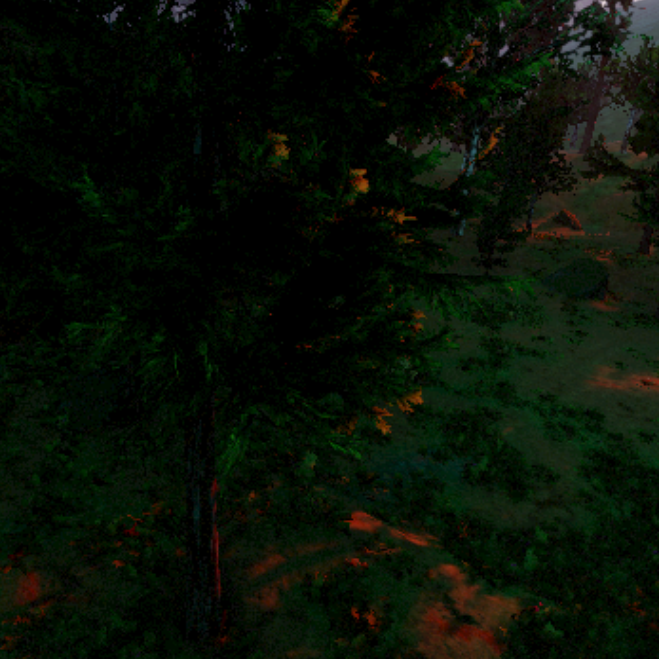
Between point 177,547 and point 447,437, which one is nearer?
point 177,547

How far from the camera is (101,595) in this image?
8353mm

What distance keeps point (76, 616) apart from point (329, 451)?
6163mm

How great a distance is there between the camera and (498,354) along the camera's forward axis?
1981cm

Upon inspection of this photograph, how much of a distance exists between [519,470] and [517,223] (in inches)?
1212

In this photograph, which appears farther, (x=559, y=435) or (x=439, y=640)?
(x=559, y=435)

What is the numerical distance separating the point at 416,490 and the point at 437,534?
4.18 feet

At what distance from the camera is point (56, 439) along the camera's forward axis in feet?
38.6

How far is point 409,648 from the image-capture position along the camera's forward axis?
7.76 metres

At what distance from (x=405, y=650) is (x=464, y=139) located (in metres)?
41.9

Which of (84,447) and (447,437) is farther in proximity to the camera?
(447,437)

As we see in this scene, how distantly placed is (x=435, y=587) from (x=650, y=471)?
7768mm

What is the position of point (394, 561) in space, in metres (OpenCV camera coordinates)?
(0.98, 3.53, 9.12)

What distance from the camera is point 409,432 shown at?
14.4 meters

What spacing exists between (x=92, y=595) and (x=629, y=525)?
391 inches

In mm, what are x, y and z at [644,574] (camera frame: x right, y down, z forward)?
(5587, 4357, 10616)

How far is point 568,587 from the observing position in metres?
9.57

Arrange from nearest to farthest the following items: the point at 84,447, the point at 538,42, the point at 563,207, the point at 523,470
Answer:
the point at 84,447, the point at 523,470, the point at 563,207, the point at 538,42

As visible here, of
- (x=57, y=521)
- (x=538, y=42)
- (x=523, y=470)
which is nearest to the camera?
(x=57, y=521)

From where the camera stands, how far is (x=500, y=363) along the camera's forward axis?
19.0 meters

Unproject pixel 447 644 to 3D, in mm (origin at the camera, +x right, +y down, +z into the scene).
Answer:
(1550, 4153, 7873)

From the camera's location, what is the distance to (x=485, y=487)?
12.5 meters

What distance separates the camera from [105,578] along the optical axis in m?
8.63
